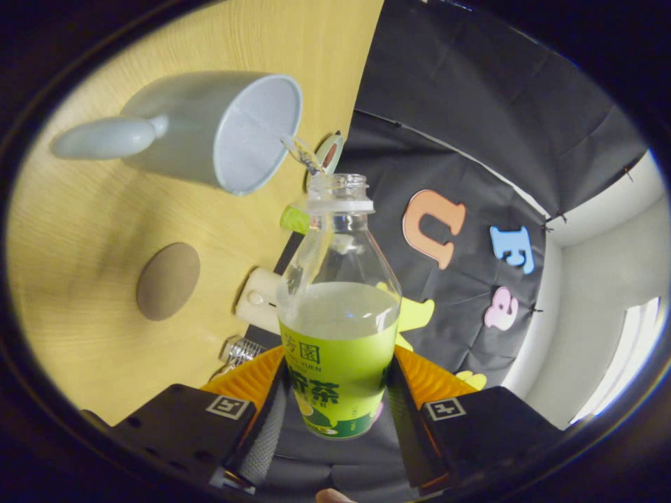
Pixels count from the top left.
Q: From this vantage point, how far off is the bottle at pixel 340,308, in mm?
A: 88 millimetres
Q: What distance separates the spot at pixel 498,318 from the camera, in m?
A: 0.848 metres
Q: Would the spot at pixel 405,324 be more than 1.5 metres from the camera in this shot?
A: no
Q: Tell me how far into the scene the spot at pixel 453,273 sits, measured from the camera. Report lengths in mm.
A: 851 millimetres
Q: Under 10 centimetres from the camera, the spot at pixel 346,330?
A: yes
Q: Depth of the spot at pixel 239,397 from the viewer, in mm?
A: 71 millimetres
